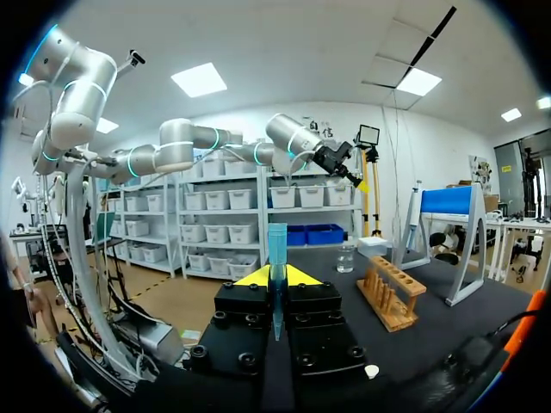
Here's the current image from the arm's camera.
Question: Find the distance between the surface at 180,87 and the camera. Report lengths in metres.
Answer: 1.84 m

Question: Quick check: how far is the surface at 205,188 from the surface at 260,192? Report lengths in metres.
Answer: 1.08 m

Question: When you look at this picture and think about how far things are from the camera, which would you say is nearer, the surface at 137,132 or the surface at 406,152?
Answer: the surface at 406,152

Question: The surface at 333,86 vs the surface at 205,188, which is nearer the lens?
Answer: the surface at 333,86

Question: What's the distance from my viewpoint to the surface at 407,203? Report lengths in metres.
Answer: 2.41 m

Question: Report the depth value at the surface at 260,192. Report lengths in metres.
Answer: 2.07 m

